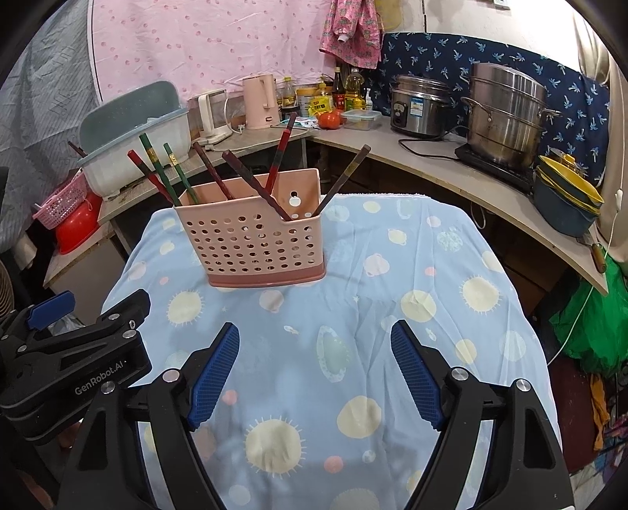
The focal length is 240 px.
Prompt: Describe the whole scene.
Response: A black gripper with blue pads reaches toward a table draped in a light blue patterned cloth, where a pink perforated basket holds red, green and dark sticks. Behind it, counters carry metal pots, bottles, a kettle and plastic tubs. Pink and dark blue patterned fabrics hang on the wall.

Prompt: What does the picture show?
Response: A robot gripper faces a cloth-covered table holding a pink basket with several sticks in it, in a cluttered kitchen.

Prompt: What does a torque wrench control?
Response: How tightly a fastener is turned

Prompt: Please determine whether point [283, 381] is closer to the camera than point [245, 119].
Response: Yes.

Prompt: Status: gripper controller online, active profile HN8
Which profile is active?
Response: The active profile is HN8.

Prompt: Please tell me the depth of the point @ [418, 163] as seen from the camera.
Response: 62.5 centimetres.

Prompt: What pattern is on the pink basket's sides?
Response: Rows of small holes

